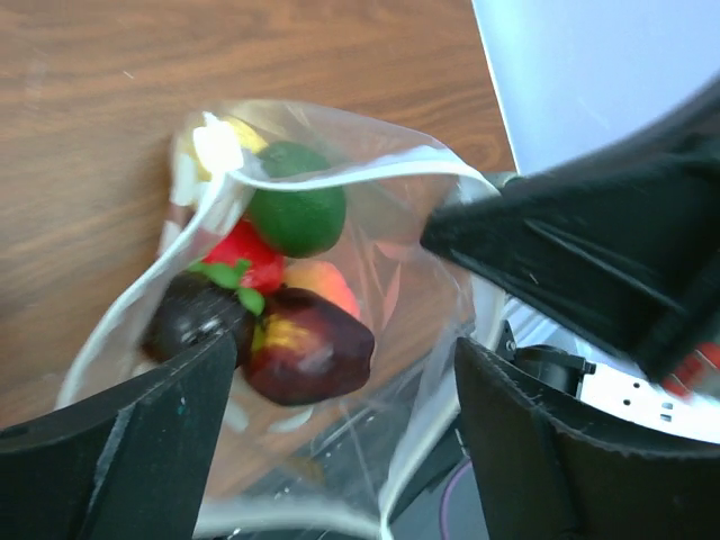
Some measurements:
1. Would you say the bag or the dark red fruit located at (311, 359) is farther from the camera? Tell me briefly.
The bag, by depth.
2. Can the hand, opened 10 centimetres, get around the dark red fruit located at (311, 359)? True or false?
true
